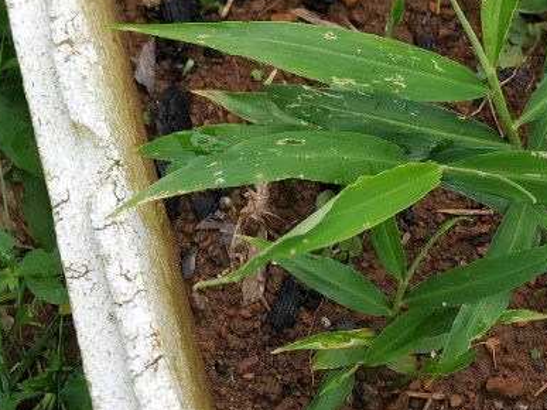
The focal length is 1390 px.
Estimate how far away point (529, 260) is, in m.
0.639
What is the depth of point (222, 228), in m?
0.790
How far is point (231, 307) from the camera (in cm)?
77.4
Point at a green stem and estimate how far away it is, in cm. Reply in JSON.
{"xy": [484, 64], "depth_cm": 64.9}
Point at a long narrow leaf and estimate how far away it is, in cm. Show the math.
Location: (334, 58)
Edge pixels: (116, 27), (486, 89)
Span in pixels = sqrt((486 - 116)^2 + (89 - 27)^2) = 375 px
Real span: about 17.5 cm
Distance = focal length * real span / span in pixels = 1390 * 17.5 / 375 = 64.9 cm
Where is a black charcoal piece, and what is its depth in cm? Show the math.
Location: (284, 307)
Edge pixels: (274, 337), (293, 277)
Span in pixels = sqrt((293 - 274)^2 + (337 - 277)^2) = 63 px
Real span: about 3.5 cm
Distance = focal length * real span / span in pixels = 1390 * 3.5 / 63 = 77.2 cm
